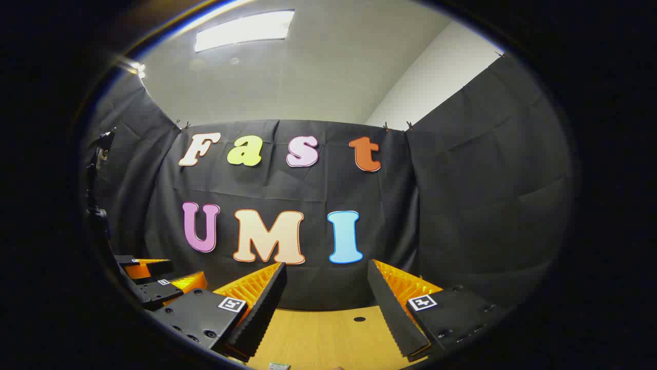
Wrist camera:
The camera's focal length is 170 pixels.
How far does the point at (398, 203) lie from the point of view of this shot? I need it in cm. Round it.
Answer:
The point at (398, 203) sits about 91 centimetres away.
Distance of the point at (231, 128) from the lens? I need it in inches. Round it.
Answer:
Around 37 inches.
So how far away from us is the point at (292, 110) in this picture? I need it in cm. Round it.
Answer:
I'd estimate 221 centimetres.
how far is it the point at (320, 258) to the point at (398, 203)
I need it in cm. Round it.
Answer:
The distance is about 57 centimetres.
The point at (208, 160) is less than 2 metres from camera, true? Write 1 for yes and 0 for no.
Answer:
1
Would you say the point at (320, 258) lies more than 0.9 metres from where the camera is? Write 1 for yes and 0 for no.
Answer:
0
